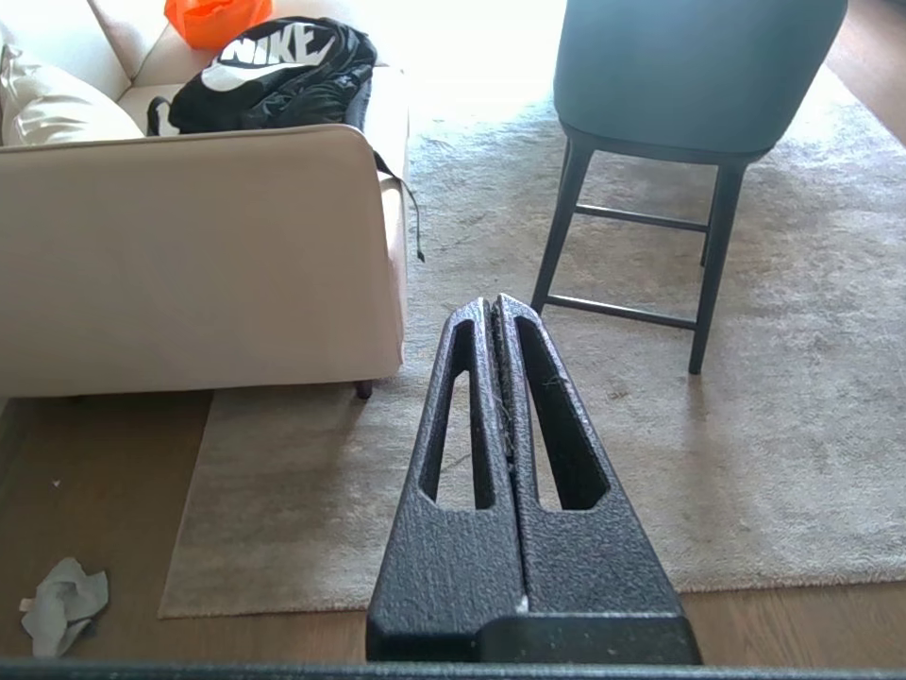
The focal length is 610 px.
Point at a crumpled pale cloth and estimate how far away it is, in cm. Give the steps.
Pixel: (62, 603)
Endpoints: (38, 586), (86, 628)
Size in the image = sqrt((86 - 38)^2 + (628 - 586)^2) = 64 px
Physical size: about 11.0 cm
Depth = focal length * physical size / size in the image = 610 * 11.0 / 64 = 104.8 cm
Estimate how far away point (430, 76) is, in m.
2.216
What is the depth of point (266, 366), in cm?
113.3
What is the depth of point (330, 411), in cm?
129.9
